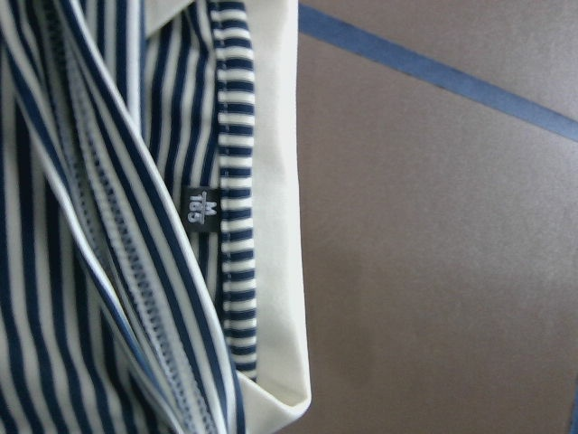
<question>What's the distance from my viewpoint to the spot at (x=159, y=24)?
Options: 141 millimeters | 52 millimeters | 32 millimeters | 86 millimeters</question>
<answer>141 millimeters</answer>
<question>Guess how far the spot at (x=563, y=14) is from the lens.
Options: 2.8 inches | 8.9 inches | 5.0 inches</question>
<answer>8.9 inches</answer>
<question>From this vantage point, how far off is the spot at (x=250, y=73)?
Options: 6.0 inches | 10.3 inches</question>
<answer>6.0 inches</answer>
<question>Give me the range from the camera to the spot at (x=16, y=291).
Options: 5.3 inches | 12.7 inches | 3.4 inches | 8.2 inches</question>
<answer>5.3 inches</answer>
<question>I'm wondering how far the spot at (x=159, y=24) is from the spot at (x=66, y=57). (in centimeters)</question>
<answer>3.2 centimeters.</answer>
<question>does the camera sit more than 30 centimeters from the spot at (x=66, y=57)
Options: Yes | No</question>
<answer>No</answer>
